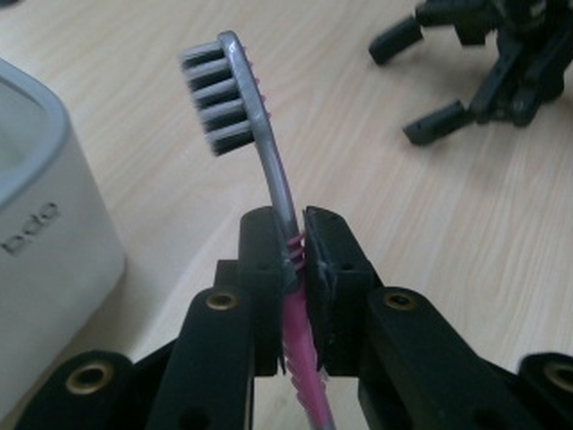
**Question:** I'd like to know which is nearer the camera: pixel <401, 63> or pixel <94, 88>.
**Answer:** pixel <94, 88>

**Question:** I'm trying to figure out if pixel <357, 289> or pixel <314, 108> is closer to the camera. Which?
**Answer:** pixel <357, 289>

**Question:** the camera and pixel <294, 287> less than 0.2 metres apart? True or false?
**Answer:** true

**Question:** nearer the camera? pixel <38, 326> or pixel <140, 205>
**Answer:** pixel <38, 326>

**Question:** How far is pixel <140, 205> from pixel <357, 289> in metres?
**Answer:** 0.188 metres

